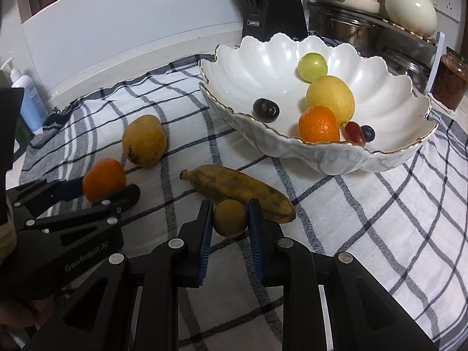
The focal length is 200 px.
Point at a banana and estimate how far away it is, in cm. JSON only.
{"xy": [239, 189], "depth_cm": 14.4}
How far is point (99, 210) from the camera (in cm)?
11.0
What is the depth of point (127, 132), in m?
0.194
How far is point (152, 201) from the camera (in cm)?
16.9
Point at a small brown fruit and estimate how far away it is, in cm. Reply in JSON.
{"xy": [230, 218], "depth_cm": 10.9}
